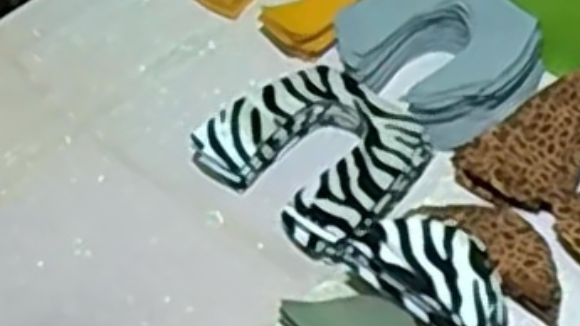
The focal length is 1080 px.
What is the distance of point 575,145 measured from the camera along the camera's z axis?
784 mm

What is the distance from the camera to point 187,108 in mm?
889

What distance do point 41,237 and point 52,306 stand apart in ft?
0.212

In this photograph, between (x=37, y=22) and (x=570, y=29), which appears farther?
(x=37, y=22)

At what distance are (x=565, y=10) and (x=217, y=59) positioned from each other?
293 mm

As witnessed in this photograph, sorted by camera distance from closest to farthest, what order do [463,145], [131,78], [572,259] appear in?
[572,259], [463,145], [131,78]

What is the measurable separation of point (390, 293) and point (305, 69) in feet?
0.779

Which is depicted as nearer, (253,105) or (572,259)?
(572,259)

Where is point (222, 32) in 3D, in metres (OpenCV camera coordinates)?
(-0.059, -0.115, 0.949)

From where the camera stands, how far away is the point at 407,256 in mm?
696

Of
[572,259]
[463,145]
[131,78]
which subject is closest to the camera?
[572,259]

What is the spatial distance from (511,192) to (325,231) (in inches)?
5.35

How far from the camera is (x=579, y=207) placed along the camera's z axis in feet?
2.422

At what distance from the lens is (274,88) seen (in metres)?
0.846

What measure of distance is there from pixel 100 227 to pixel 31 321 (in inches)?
3.60

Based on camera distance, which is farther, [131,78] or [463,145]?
[131,78]

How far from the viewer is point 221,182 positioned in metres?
0.819

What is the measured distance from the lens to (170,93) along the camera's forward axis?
0.915 m

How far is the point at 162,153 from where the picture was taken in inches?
33.57

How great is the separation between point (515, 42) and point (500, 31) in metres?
0.015

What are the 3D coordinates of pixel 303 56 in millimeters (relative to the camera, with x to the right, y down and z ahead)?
(11, -88, 891)

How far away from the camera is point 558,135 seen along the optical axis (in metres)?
0.786

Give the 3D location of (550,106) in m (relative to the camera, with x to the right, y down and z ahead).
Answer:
(0.192, -0.041, 0.800)
